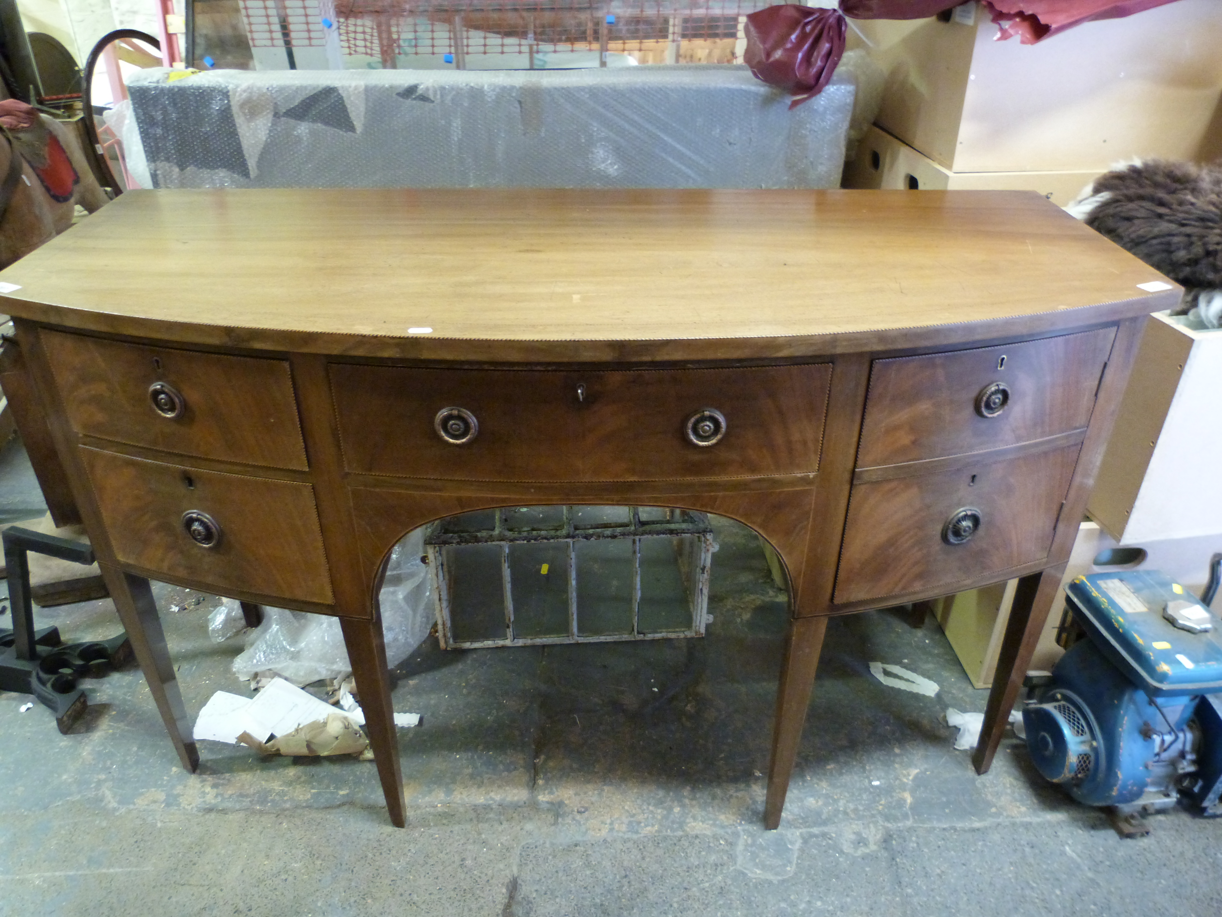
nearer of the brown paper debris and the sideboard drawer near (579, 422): sideboard drawer
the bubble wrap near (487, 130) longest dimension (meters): 1.40
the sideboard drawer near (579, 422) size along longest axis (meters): 0.65
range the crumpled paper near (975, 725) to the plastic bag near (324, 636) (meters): 1.29
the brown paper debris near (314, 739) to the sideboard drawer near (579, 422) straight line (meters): 0.95
